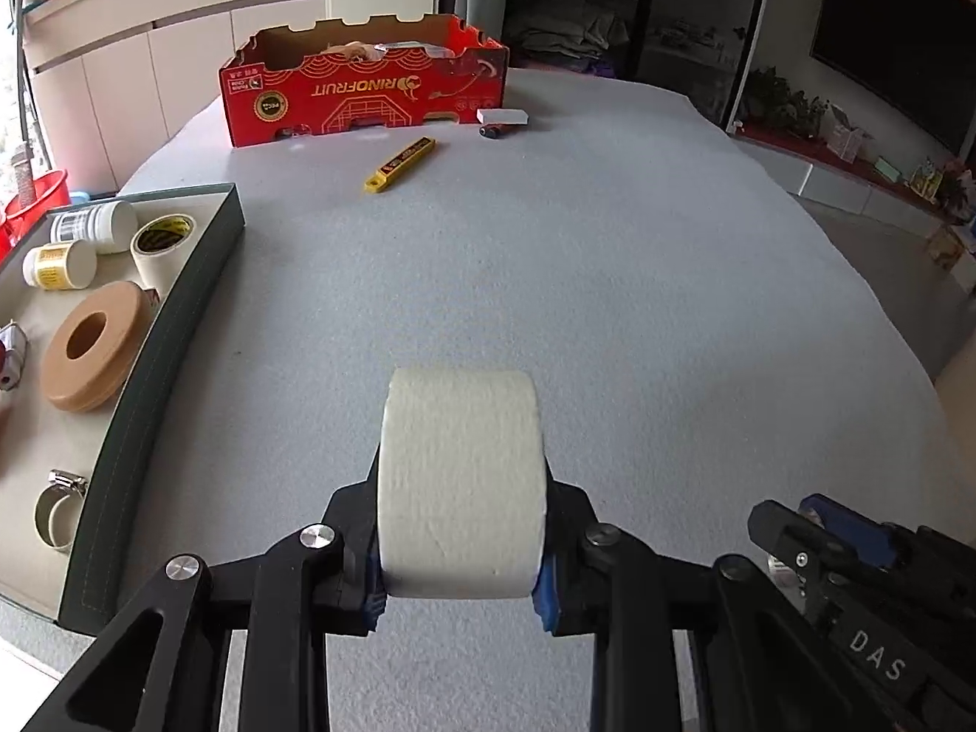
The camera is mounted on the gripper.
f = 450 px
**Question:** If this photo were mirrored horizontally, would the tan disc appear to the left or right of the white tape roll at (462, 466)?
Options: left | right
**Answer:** right

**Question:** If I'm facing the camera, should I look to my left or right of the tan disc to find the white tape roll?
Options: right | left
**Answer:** left

